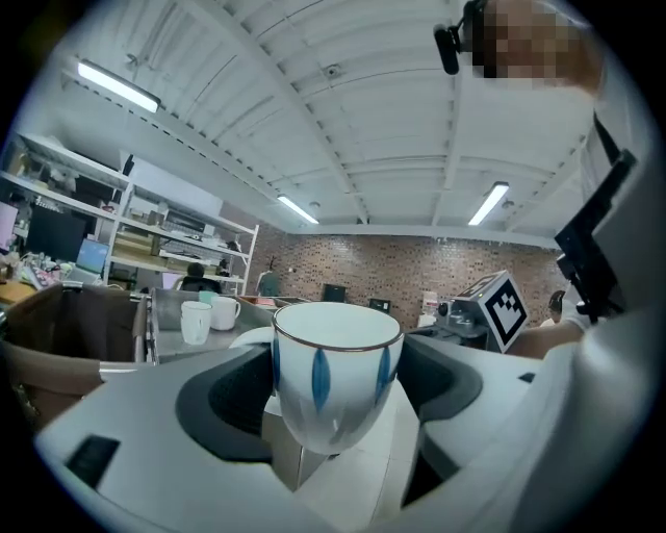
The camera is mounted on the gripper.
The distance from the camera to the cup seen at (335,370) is 6 cm.
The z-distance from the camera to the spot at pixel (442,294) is 277 cm.
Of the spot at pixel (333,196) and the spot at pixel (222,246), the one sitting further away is the spot at pixel (333,196).
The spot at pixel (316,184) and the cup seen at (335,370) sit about 302 cm from each other.
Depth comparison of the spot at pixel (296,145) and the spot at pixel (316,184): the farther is the spot at pixel (316,184).
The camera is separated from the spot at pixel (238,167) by 213 cm.
